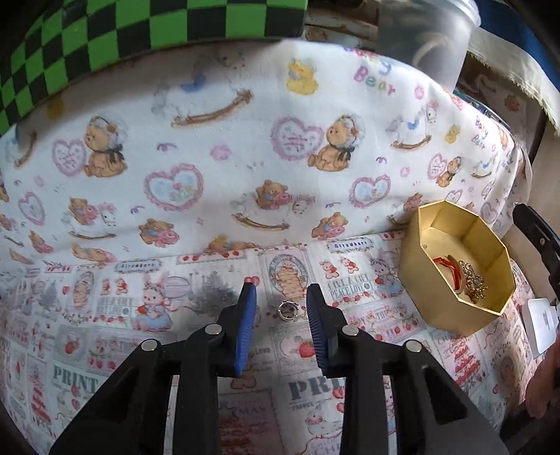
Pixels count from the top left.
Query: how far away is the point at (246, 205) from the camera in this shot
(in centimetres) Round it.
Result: 13 centimetres
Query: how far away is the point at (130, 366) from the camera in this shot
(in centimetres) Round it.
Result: 5 centimetres
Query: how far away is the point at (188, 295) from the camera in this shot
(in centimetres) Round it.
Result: 13 centimetres
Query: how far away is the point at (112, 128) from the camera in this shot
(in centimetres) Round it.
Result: 7 centimetres
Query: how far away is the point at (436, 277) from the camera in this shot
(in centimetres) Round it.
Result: 11 centimetres
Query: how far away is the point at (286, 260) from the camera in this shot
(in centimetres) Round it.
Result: 16 centimetres
